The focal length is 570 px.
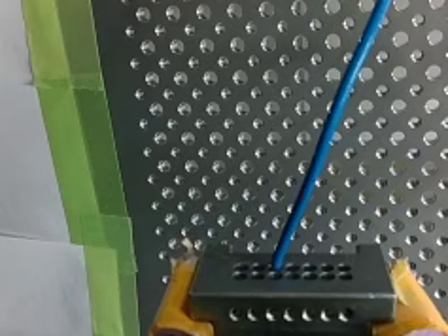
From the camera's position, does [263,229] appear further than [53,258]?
No

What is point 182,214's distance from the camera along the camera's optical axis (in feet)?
1.353

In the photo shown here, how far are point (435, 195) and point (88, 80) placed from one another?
0.244 meters

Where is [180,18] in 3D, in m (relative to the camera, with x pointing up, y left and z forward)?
(0.094, 0.027, 0.368)

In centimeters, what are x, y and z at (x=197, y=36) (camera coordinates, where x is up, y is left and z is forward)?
(8.3, 1.6, 36.8)

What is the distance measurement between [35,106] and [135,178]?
0.085 meters

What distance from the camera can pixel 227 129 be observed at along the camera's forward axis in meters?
0.382

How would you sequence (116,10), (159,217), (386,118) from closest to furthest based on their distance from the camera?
(386,118)
(116,10)
(159,217)

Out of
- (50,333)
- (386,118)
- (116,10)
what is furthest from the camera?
(50,333)

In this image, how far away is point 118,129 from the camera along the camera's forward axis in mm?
406

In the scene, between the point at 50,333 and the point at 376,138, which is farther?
the point at 50,333

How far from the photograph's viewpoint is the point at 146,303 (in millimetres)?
447

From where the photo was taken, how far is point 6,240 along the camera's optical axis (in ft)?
1.533

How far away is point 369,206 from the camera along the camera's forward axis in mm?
370

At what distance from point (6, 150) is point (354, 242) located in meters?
0.261

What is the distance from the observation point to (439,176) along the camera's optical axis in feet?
1.149

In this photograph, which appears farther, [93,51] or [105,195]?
[105,195]

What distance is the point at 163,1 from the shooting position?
368 millimetres

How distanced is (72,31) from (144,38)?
50mm

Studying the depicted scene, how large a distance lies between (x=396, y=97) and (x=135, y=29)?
0.562 feet

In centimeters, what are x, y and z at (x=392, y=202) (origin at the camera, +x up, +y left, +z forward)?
(-2.3, -11.1, 36.5)

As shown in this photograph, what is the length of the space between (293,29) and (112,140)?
0.149 metres

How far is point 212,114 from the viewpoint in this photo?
1.253 feet
